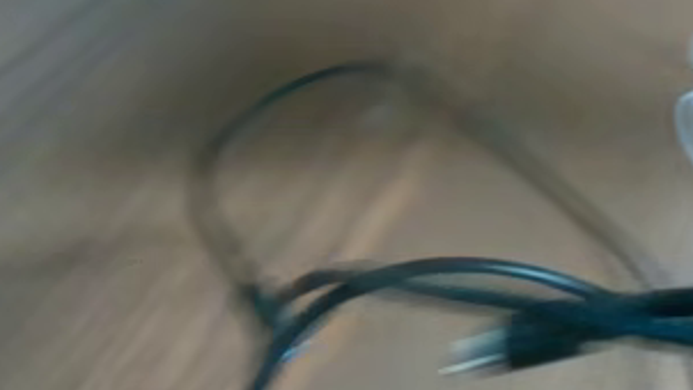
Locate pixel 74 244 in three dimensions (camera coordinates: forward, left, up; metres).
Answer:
(0.370, 0.134, -0.025)

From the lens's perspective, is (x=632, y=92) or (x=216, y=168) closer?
(x=216, y=168)

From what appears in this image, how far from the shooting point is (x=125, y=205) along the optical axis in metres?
0.39

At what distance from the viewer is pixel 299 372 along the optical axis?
359 mm

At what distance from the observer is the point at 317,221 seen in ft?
1.33

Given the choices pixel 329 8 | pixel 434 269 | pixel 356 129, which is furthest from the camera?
pixel 329 8

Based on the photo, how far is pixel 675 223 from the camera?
0.46 metres

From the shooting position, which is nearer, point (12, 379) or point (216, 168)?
point (12, 379)

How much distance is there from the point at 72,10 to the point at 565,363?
1.133 feet

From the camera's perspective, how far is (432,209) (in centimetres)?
42.4

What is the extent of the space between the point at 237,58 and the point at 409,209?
0.14m

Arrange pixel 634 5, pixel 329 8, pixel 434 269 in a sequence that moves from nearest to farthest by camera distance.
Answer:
pixel 434 269
pixel 329 8
pixel 634 5

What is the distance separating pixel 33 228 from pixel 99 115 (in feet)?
0.25

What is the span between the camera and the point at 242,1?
0.48m

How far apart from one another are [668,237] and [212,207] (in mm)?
274

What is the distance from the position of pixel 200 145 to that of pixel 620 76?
0.962ft

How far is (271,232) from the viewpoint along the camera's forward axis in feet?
1.30

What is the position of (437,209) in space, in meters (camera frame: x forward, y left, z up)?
(0.425, -0.052, -0.009)

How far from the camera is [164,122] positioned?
0.42 meters

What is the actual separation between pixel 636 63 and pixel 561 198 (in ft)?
0.47

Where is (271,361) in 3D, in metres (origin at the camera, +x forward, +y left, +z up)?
(0.359, 0.036, -0.081)

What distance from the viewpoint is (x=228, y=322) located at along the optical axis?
1.197 feet

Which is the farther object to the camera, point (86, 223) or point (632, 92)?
point (632, 92)
